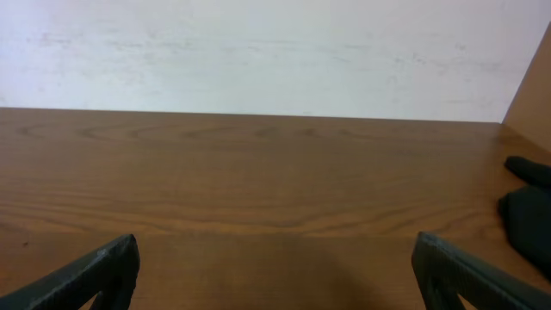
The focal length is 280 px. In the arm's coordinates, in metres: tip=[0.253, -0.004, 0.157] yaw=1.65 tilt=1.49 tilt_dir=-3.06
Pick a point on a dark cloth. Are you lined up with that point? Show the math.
Dark cloth: at (529, 211)
Spot straight below the gripper: below the image
Error right in the image ≈ 0.320 m
Error up in the image ≈ 0.203 m
Image right, in the arm's axes = (cos(yaw), sin(yaw)) = (cos(1.65), sin(1.65)) = (-0.079, 0.997)
Image up, in the arm's axes = (-sin(yaw), cos(yaw)) = (-0.997, -0.079)
Move = error right × image right + error up × image up = 0.320 × (-0.079, 0.997) + 0.203 × (-0.997, -0.079) = (-0.228, 0.303) m
Target = tip + move = (0.253, -0.004) + (-0.228, 0.303) = (0.025, 0.299) m
Distance to move = √((-0.228)² + 0.303²) = 0.379 m
Lined up (within 0.02 m)? 0.379 ≥ 0.02, so no
